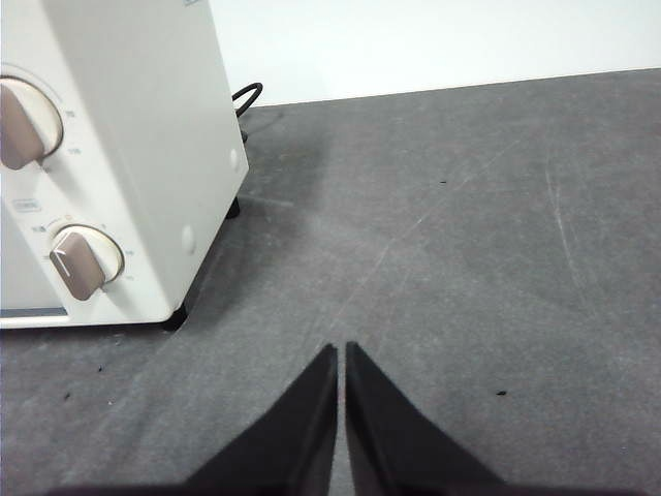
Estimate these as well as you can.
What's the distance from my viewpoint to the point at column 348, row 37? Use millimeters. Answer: About 646 mm.
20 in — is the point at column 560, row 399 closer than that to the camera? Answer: Yes.
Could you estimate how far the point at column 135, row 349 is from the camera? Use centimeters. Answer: About 30.0 cm.
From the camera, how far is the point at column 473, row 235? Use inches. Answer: About 14.4 in.
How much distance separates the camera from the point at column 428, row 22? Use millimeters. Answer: About 630 mm.
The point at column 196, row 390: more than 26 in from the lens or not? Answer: No.
